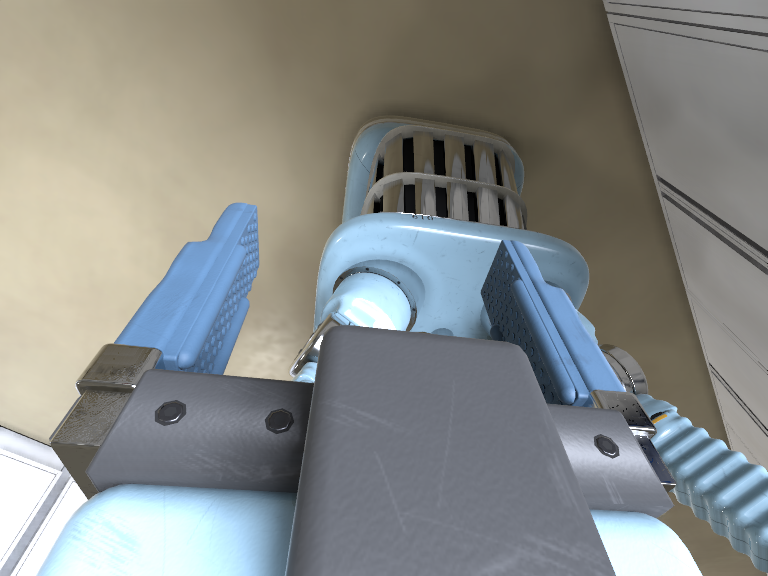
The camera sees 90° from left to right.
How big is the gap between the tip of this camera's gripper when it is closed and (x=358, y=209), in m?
0.860

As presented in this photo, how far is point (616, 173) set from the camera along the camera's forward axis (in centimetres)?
112.0

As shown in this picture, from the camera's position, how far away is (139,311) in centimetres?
9.3

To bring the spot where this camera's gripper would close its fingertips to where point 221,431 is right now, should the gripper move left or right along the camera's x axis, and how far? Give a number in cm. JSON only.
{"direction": "left", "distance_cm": 2.4}

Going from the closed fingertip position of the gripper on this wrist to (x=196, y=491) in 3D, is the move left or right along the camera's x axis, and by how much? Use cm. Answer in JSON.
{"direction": "left", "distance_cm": 2.5}

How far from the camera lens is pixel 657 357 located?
5.344 feet

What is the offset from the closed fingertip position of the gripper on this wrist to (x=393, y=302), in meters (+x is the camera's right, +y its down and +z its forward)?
(0.017, 0.038, 0.460)

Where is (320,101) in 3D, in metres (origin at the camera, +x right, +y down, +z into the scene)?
(-0.162, -0.476, 0.987)

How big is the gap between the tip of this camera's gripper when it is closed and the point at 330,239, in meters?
0.525

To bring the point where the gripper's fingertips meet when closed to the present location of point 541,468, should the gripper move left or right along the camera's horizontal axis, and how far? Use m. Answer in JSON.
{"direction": "right", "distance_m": 0.020}

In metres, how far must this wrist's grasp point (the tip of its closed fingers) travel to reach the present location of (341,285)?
0.494

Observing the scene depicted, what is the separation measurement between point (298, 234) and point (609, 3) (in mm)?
940

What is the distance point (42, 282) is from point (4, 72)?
2.258 ft

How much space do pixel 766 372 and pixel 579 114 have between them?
2.715 feet

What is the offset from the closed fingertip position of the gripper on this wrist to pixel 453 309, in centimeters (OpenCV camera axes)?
(13.5, 5.6, 58.3)

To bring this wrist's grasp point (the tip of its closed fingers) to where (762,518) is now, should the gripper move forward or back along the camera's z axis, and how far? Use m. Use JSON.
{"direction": "forward", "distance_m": 0.234}

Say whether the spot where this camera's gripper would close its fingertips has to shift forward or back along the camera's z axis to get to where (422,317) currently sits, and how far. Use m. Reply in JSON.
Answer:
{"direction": "forward", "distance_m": 0.592}

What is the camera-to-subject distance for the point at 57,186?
1116mm

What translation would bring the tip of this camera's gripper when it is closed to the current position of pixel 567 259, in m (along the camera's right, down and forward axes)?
(0.326, -0.036, 0.524)

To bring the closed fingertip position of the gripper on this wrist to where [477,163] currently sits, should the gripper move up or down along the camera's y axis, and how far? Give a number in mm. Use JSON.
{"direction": "up", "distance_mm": 258}
